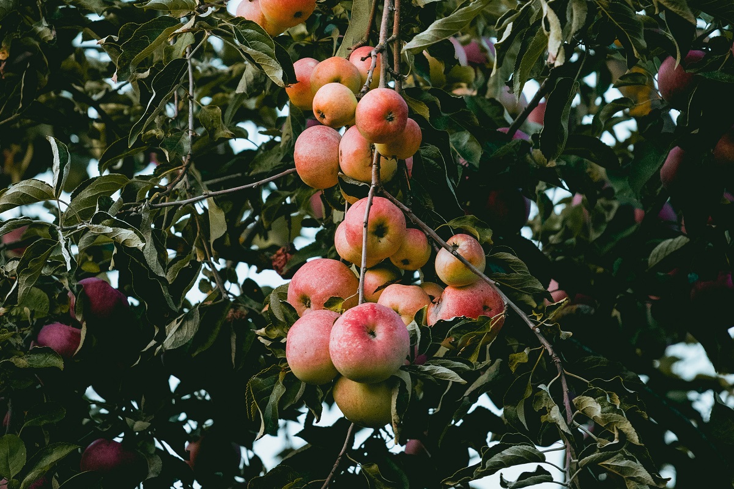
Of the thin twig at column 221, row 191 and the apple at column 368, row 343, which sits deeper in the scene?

The thin twig

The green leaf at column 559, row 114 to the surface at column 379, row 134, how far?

22.1cm

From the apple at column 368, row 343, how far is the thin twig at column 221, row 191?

28.3cm

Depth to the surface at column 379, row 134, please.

92.8cm

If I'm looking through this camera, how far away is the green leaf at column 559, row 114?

104.4cm

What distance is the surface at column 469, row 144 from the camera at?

117.5cm

